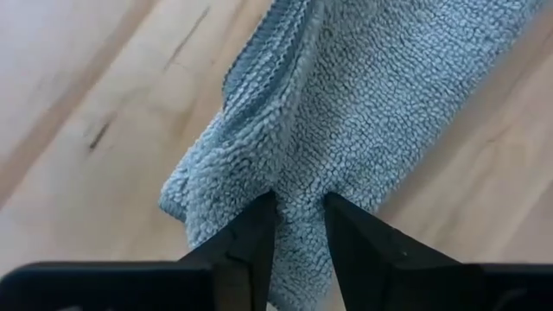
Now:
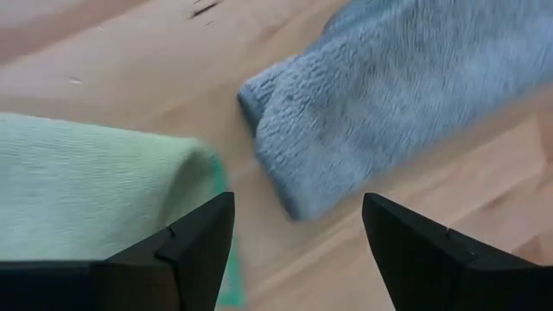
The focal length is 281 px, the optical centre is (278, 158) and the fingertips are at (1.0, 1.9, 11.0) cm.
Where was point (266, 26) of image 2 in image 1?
[177, 115]
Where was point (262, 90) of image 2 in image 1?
[184, 194]
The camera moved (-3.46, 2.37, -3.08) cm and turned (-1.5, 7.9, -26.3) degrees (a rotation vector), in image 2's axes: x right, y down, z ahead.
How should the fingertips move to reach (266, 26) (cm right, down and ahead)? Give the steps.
In image 1: (177, 115)
Lens distortion: small
Corrected for the turn = (177, 115) rotated by (1.5, -7.9, 26.3) degrees = (165, 53)
Shift in x = 165 - 266 = -101 px
Pixels from centre = 165 - 278 = -113 px
Depth = (focal length · move right - pixels from centre · move ahead) / shift = (281 · (-3.46) - (-113) · (-3.08)) / (-101) = (-972.26 - 348.04) / (-101) = -1320.3 / (-101) = 13.1 cm
Right of the camera = (x - centre x) · depth / focal length = (266 - 278) · 13.1 / 281 = -0.6 cm
Down from the camera = (y - centre y) · depth / focal length = (26 - 158) · 13.1 / 281 = -6.2 cm
From the fingertips = (right, down, depth) - fingertips = (-0.6, -6.2, 13.1) - (1.0, 1.9, 11.0) = (-1.6, -8.1, 2.1) cm
Is that point where the fingertips would close? no
